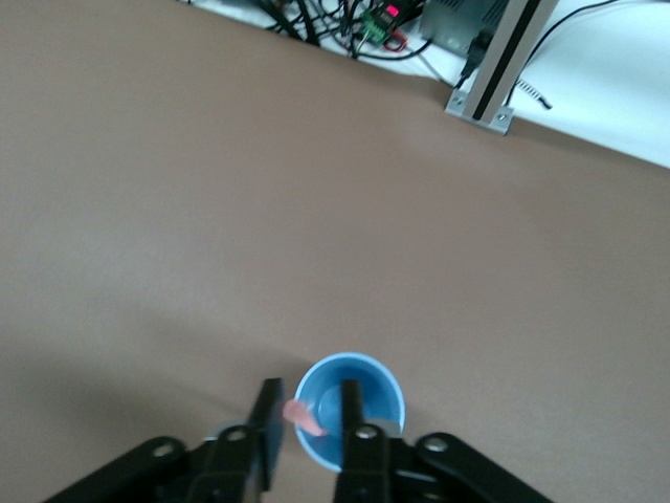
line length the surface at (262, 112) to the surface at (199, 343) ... 0.29 meters
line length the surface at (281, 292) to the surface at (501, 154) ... 0.31 meters
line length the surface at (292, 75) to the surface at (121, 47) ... 0.24 meters
